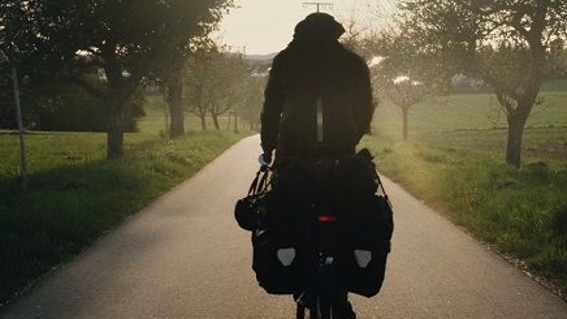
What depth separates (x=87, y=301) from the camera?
6.62 meters

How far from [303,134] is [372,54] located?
161ft

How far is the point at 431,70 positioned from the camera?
20601 mm

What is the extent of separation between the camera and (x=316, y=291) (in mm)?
4600

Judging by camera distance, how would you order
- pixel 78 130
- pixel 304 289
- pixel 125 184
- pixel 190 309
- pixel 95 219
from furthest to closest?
pixel 78 130 > pixel 125 184 > pixel 95 219 > pixel 190 309 > pixel 304 289

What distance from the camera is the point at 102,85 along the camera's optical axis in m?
27.6

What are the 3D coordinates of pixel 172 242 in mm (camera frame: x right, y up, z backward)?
(-1538, -1155, -9716)

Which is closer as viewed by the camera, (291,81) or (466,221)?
(291,81)

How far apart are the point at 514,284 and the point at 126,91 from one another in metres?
19.1

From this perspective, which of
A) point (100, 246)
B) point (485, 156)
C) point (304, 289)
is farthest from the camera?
point (485, 156)

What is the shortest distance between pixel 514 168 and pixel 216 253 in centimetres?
1269

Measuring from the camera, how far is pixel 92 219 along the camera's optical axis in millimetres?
11369

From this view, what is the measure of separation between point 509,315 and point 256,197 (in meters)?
2.53

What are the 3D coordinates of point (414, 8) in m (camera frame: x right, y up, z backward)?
(3.73, 4.31, -19.12)

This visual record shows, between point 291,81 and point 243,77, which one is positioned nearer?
point 291,81

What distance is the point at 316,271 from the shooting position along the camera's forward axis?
15.0ft

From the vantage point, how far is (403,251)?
8.84 m

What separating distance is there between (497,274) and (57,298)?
4568 mm

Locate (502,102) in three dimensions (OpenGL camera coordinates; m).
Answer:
(6.74, 1.75, -20.52)

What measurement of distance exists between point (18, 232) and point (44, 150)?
23189mm

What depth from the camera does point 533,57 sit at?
19252mm

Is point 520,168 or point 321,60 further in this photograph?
point 520,168

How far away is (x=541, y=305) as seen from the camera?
6172 millimetres
